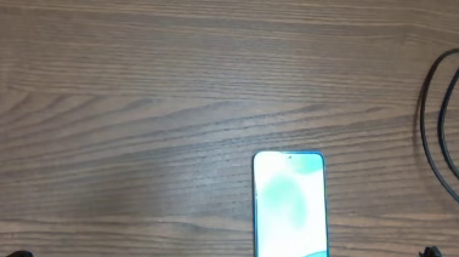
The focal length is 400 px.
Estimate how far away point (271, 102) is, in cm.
42.7
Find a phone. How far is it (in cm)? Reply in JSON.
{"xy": [289, 182], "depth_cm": 40.6}
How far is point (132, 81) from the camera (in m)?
0.406
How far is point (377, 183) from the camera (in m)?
0.431
